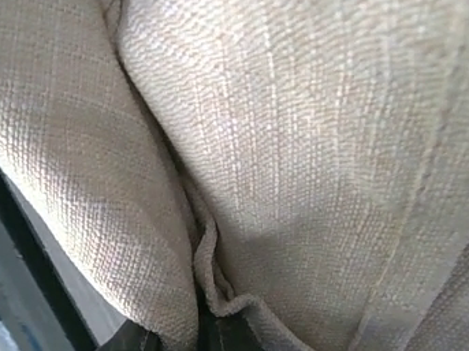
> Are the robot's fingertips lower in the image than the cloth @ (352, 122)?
yes
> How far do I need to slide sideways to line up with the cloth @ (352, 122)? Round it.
3 cm right
